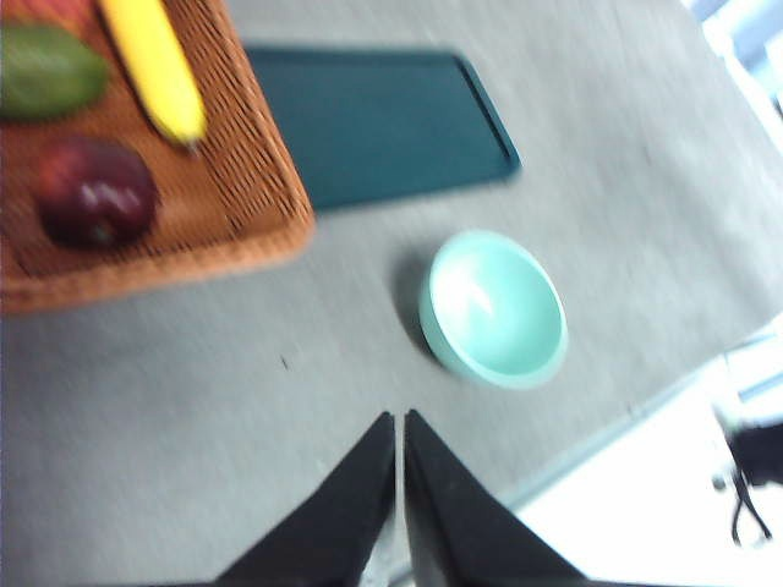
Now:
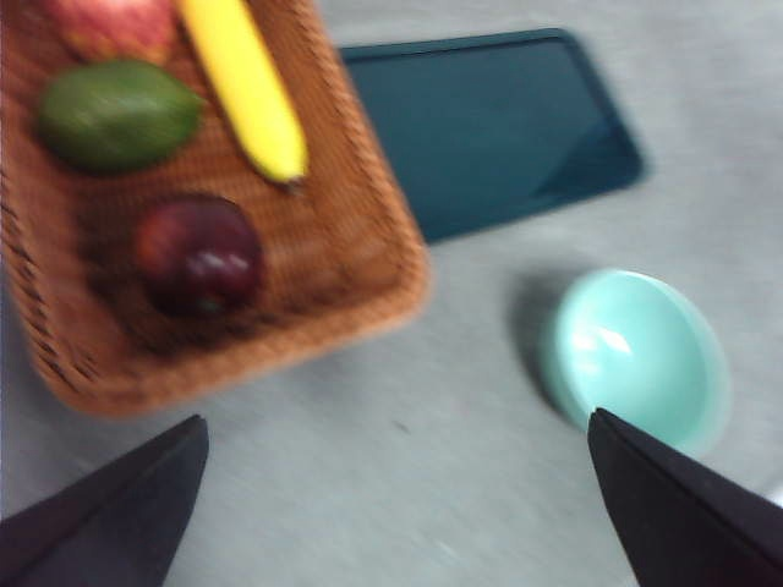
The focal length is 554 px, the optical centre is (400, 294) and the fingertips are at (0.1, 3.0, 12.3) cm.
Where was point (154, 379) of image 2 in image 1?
[41, 285]
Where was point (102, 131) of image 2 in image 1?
[14, 81]
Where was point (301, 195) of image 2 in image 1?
[201, 158]
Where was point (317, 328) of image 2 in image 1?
[204, 255]
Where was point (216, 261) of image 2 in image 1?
[111, 191]
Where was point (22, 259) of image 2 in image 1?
out of view
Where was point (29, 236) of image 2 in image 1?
out of view
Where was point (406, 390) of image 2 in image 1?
[291, 333]
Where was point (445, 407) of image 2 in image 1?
[327, 349]
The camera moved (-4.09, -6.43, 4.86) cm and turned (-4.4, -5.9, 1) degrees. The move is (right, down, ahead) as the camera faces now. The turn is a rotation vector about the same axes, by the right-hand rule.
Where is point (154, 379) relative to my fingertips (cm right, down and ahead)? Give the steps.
In image 1: (41, 285)
Lens distortion: small
Corrected for the turn = (41, 285) rotated by (4.4, 5.9, -1) degrees = (116, 249)
Shift in y = 249 - 379 = -130 px
Pixels from centre = 249 - 294 = -45 px
Depth = (focal length · move down - pixels from centre · move ahead) / shift = (554 · (-6.43) - (-45) · 4.86) / (-130) = (-3562.22 - (-218.7)) / (-130) = -3343.52 / (-130) = 25.7 cm
Right of the camera = (x - centre x) · depth / focal length = (154 - 400) · 25.7 / 554 = -11.4 cm
Down from the camera = (y - centre y) · depth / focal length = (379 - 294) · 25.7 / 554 = 3.9 cm
Offset = (right, down, depth) - fingertips = (-11.4, 3.9, 25.7) - (0.1, 3.0, 12.3) = (-11.5, 0.9, 13.4) cm
Is that point where the fingertips would close? no
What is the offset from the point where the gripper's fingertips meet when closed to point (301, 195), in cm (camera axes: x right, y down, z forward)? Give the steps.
In image 1: (201, 158)
Lens distortion: small
Corrected for the turn = (201, 158) rotated by (4.4, 5.9, -1) degrees = (257, 120)
Shift in y = 120 - 195 = -75 px
Pixels from centre = 120 - 294 = -174 px
Depth = (focal length · move down - pixels from centre · move ahead) / shift = (554 · (-6.43) - (-174) · 4.86) / (-75) = (-3562.22 - (-845.64)) / (-75) = -2716.58 / (-75) = 36.2 cm
Right of the camera = (x - centre x) · depth / focal length = (301 - 400) · 36.2 / 554 = -6.5 cm
Down from the camera = (y - centre y) · depth / focal length = (195 - 294) · 36.2 / 554 = -6.5 cm
Offset = (right, down, depth) - fingertips = (-6.5, -6.5, 36.2) - (0.1, 3.0, 12.3) = (-6.6, -9.5, 23.9) cm
Is that point where the fingertips would close? no
